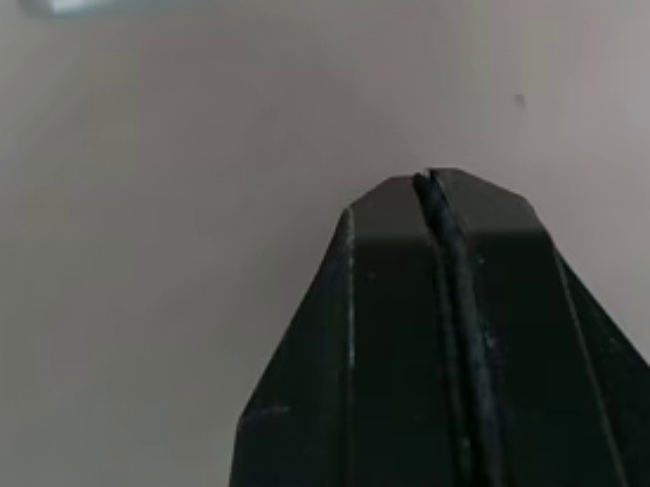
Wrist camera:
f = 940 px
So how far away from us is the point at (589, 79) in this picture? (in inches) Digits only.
4.3
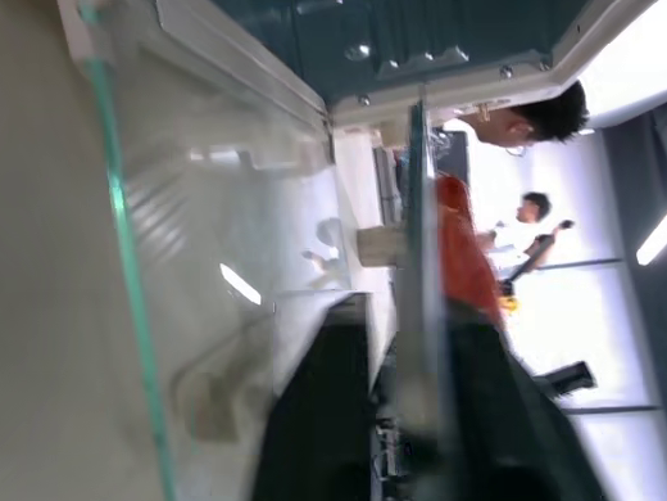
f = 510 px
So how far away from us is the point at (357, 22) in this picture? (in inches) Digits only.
13.5
